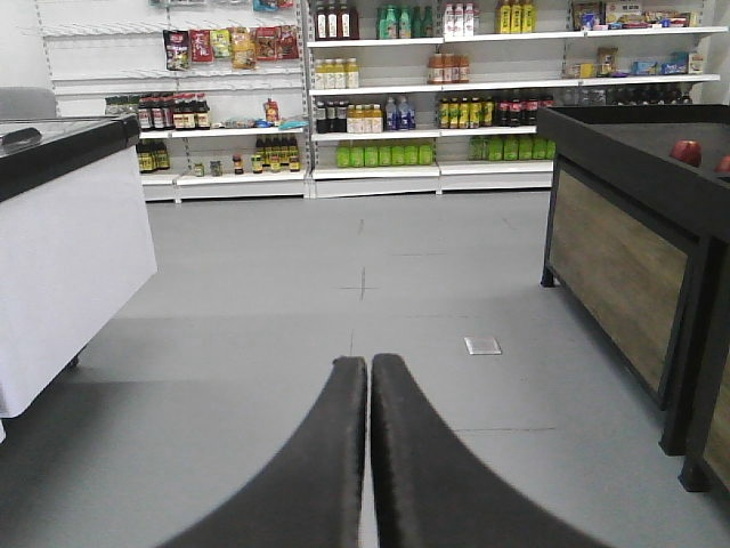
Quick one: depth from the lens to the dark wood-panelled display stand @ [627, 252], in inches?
65 in

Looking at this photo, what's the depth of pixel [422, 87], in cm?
383 cm

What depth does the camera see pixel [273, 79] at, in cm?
411 cm

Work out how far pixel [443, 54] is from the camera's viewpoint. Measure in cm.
389 cm

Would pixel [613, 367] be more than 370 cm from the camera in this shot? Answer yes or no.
no

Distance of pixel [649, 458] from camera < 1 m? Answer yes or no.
no

